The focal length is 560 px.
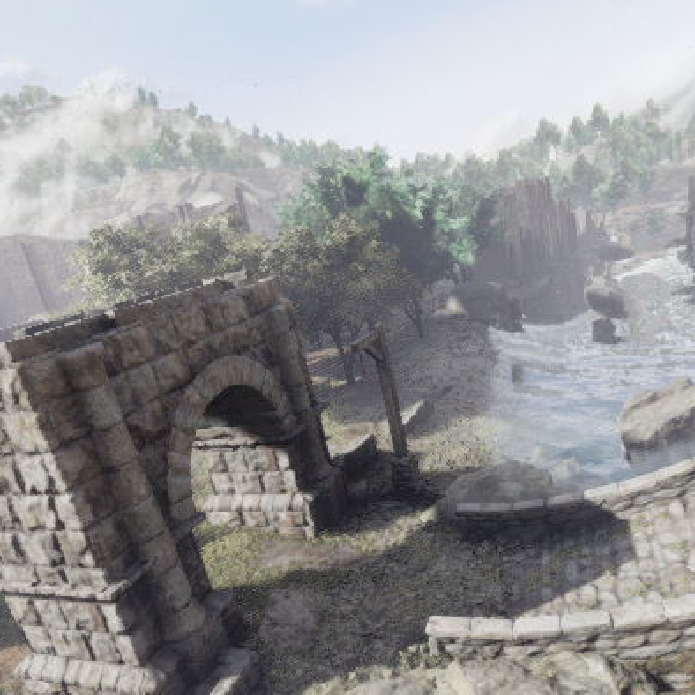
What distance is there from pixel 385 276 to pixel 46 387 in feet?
62.1

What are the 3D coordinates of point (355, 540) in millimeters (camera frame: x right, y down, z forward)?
(191, 4726, 13239)

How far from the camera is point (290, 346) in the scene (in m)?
13.4

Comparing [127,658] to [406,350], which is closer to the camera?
[127,658]

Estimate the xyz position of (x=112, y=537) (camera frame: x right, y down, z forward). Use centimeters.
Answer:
(-354, 288, 828)

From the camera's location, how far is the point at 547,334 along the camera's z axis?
41.8 metres

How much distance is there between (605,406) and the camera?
24.5m

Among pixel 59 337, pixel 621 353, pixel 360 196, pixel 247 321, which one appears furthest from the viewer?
pixel 360 196

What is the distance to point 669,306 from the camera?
41953mm

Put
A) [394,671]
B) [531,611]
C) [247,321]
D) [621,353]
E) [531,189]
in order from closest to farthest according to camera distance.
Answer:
[394,671] < [531,611] < [247,321] < [621,353] < [531,189]

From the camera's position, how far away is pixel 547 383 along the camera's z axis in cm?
2811

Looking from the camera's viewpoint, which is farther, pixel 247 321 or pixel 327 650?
pixel 247 321

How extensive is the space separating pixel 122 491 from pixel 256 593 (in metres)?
4.41

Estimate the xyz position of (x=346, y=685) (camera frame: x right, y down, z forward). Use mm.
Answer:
(-19, 5659, 8833)

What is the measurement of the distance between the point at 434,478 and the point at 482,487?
135 inches

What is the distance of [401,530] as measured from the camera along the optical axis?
13.4 metres

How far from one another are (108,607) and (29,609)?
1882 mm

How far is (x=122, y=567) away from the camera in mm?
8354

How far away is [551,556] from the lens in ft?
34.5

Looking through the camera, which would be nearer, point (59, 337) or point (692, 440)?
point (59, 337)

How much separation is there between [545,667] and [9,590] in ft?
27.9

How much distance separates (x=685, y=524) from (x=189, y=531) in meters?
8.93

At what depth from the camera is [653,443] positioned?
16.6m
